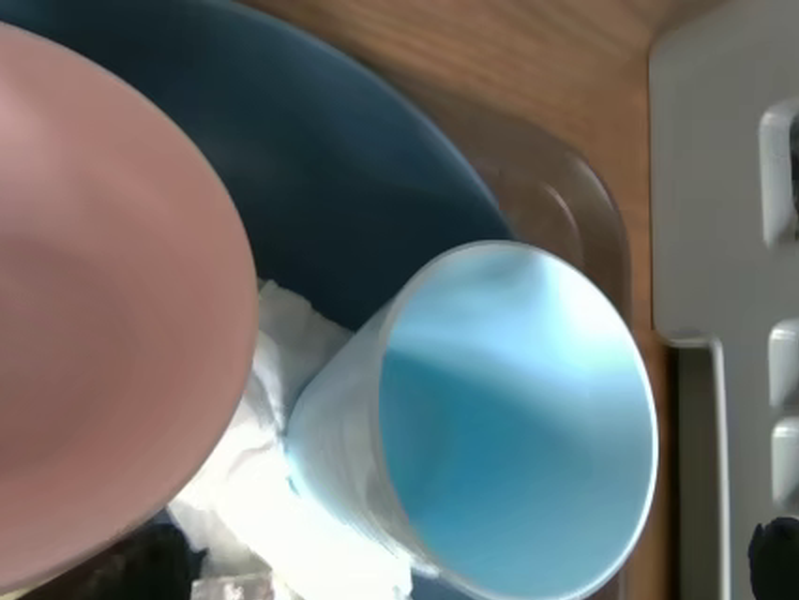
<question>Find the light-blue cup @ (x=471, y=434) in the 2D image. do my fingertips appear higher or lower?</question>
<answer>Lower</answer>
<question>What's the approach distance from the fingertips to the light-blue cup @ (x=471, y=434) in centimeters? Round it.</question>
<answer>Approximately 8 cm</answer>
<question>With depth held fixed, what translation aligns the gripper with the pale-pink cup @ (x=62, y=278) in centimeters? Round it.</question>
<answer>Left by 7 cm and up by 4 cm</answer>
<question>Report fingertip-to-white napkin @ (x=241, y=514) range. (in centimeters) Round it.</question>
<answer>Approximately 8 cm</answer>
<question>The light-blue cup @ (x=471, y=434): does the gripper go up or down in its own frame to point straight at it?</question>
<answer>Down</answer>
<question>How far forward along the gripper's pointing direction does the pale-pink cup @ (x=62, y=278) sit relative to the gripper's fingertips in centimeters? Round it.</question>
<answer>Approximately 2 cm</answer>
